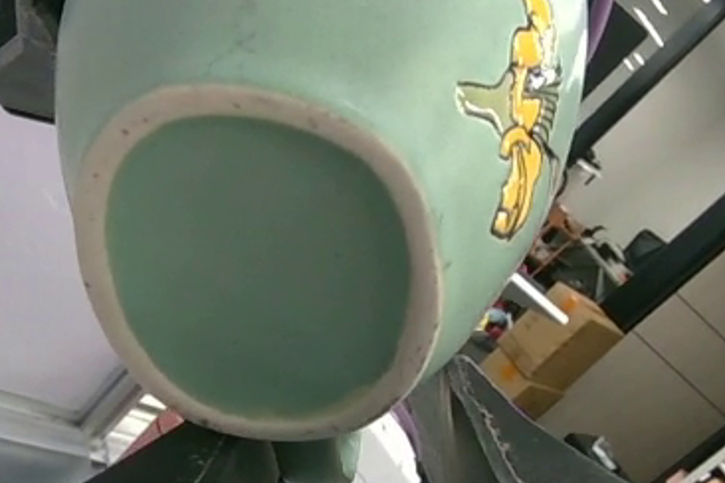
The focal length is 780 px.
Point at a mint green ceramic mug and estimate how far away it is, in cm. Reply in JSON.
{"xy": [323, 52], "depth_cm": 7.6}
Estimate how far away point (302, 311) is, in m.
0.085
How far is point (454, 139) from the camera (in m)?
0.081
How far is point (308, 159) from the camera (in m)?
0.076
